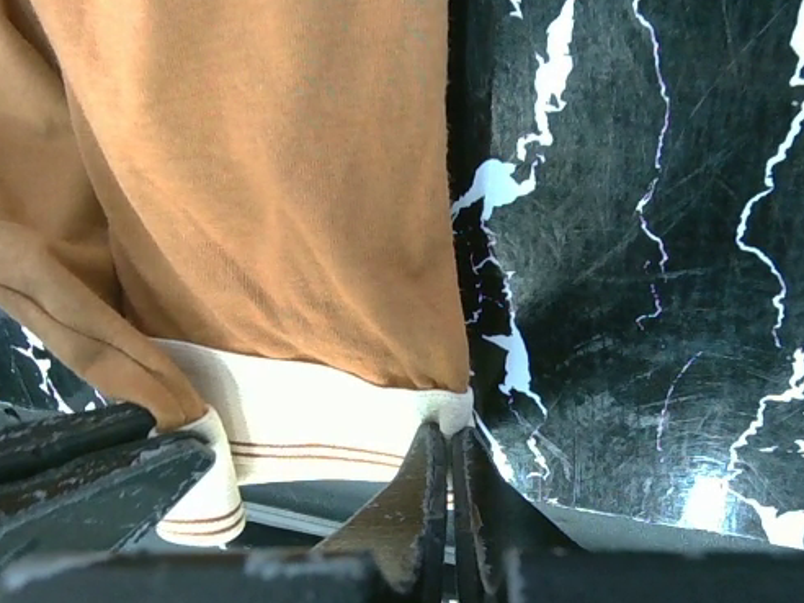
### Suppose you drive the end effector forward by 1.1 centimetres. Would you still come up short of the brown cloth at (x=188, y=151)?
yes

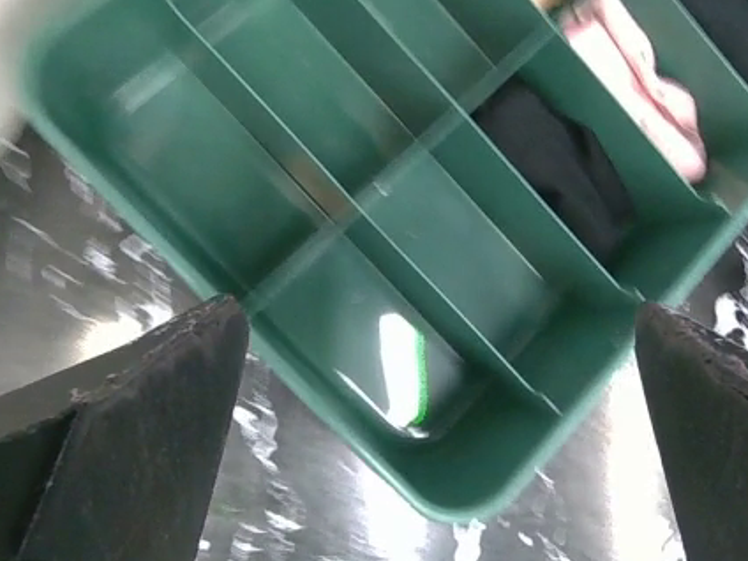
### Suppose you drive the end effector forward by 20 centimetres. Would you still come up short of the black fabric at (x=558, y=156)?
no

